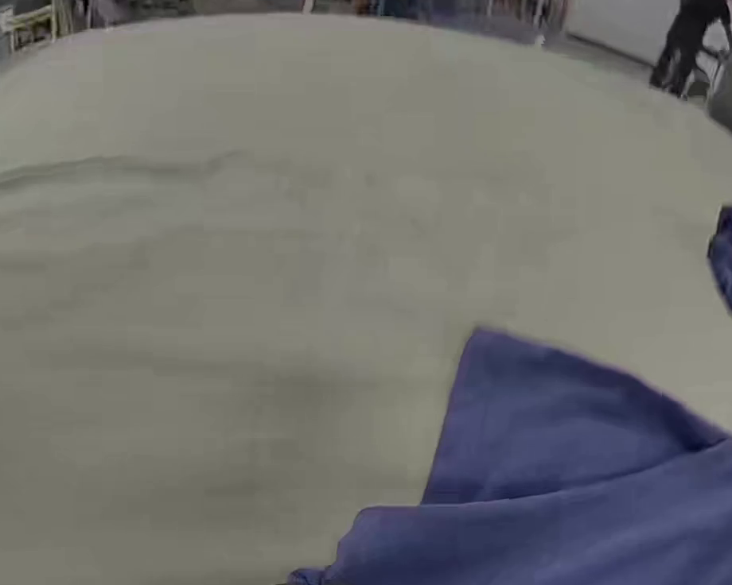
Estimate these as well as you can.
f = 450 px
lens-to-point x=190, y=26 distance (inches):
34.9
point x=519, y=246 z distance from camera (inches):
12.1
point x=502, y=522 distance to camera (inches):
6.2
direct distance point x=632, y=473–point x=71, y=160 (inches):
18.6
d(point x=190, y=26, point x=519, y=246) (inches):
37.5
